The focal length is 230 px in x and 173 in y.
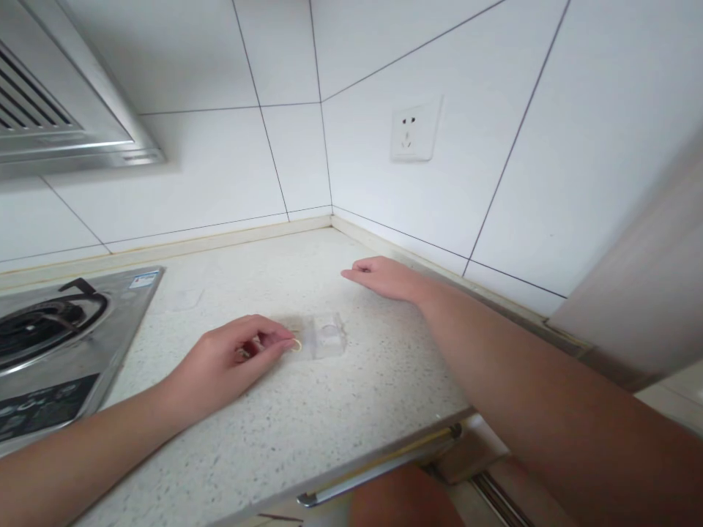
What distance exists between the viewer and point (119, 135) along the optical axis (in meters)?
0.336

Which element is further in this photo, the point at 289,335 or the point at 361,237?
the point at 361,237

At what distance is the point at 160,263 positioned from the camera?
0.498 m

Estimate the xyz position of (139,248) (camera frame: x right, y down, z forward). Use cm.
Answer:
(-53.2, -4.9, 49.7)

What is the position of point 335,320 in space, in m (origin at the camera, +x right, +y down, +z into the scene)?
(-0.024, 0.105, 0.320)

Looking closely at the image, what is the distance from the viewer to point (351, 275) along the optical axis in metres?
0.351

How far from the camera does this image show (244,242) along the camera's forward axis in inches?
23.65

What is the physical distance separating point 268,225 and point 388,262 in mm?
420

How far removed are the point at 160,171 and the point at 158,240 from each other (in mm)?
219

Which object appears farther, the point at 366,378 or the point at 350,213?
the point at 350,213

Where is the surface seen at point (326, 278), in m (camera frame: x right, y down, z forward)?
(-0.048, 0.036, 0.423)

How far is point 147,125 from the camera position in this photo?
1.179 ft

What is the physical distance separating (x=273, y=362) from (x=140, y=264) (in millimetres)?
541

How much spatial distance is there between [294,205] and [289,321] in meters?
0.438

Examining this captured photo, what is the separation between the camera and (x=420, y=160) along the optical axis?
31.9 cm

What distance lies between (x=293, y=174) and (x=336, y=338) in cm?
51.6

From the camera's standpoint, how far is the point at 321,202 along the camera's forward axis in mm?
636

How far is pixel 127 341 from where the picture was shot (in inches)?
11.15

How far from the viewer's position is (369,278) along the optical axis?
0.335m

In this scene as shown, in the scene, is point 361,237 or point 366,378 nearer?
point 366,378

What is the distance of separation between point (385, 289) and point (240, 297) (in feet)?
0.802
